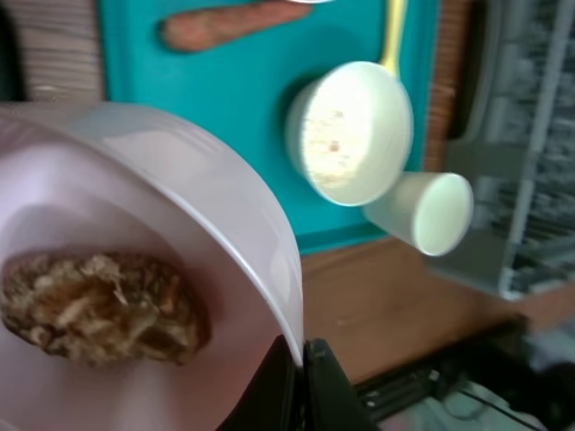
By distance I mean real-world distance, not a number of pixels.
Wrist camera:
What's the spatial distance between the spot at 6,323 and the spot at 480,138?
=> 435 millimetres.
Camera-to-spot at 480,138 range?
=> 417 millimetres.
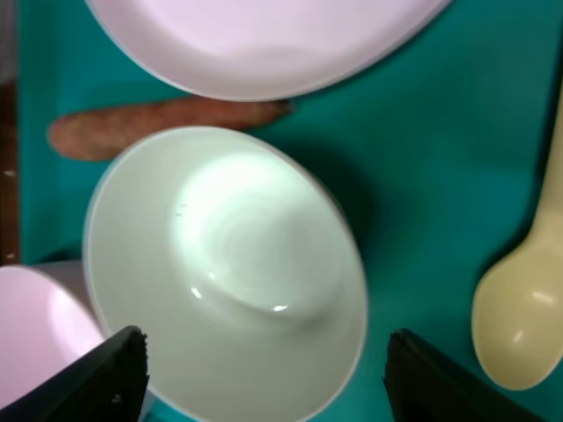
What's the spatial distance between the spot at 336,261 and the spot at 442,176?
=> 54 millimetres.
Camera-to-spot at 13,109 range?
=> 232 millimetres.
